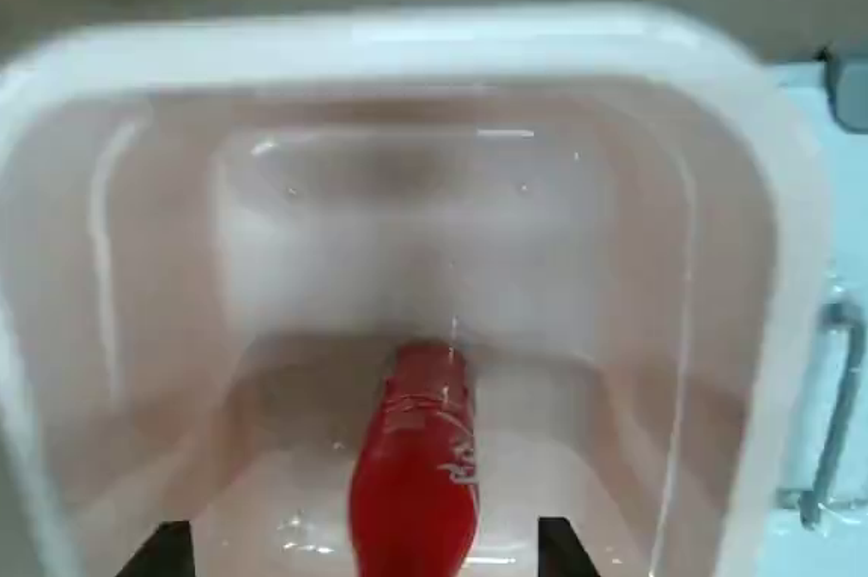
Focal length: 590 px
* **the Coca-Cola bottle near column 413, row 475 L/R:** Right.
